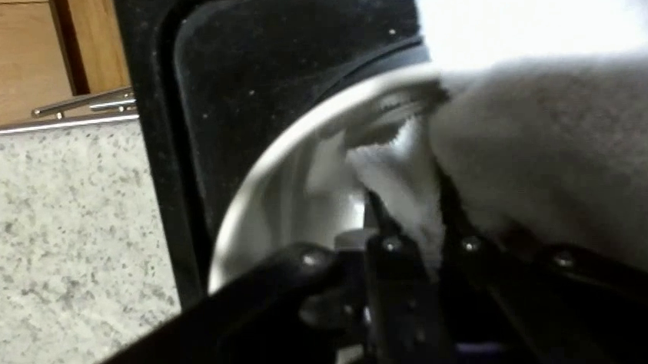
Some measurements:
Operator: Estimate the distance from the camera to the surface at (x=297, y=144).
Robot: It's roughly 14.6cm from the lens.
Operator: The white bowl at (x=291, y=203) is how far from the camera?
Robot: I'd estimate 18.0cm.
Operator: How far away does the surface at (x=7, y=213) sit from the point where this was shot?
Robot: The camera is 37.8cm from the surface at (x=7, y=213).
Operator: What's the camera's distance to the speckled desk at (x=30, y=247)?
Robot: Approximately 38.0cm.
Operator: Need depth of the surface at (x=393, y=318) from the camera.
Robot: Maybe 9.6cm.
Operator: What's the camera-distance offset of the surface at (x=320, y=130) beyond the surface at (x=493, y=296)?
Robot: My estimate is 3.9cm.
